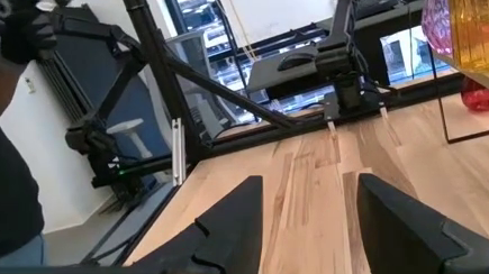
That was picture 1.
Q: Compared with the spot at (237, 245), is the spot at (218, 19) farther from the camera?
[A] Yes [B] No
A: A
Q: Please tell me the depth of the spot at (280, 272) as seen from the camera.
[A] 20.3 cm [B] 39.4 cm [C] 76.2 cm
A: B
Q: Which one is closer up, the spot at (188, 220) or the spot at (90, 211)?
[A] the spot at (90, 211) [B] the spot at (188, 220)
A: B
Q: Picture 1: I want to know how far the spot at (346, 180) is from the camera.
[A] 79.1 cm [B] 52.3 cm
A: B
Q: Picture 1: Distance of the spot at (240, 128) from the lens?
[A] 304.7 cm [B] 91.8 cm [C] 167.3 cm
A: B
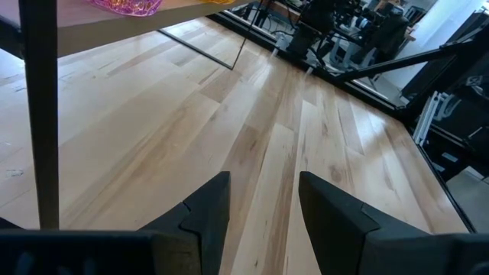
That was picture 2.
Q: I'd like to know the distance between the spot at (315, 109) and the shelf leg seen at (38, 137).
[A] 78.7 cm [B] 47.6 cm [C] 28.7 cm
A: B
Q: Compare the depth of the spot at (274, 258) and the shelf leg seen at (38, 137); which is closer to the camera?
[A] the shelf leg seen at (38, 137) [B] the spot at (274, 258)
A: A
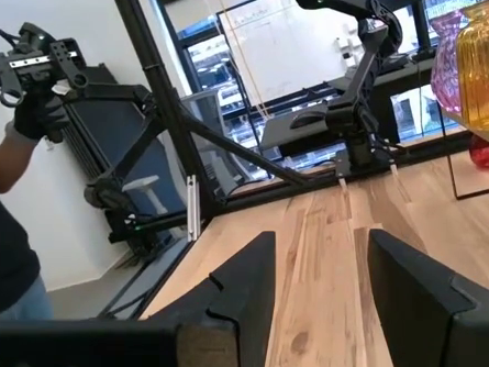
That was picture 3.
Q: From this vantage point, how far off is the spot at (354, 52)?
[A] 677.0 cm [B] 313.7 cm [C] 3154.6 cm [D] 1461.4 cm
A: B
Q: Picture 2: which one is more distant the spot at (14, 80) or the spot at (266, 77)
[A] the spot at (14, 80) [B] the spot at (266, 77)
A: B
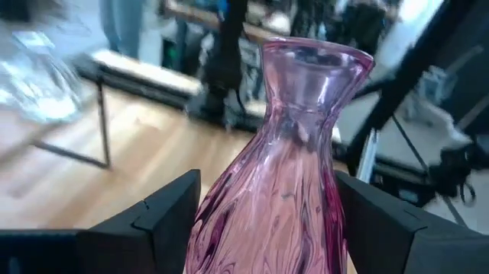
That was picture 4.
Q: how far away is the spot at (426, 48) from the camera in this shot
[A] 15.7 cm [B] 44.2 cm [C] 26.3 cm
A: B
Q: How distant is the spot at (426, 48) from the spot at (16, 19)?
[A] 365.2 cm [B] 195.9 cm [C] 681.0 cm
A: A
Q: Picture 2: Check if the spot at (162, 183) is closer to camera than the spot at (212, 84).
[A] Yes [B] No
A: A
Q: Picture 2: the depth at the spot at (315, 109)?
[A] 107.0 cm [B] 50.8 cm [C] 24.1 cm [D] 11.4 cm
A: B
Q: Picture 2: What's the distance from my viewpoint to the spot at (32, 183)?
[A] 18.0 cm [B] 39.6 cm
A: A
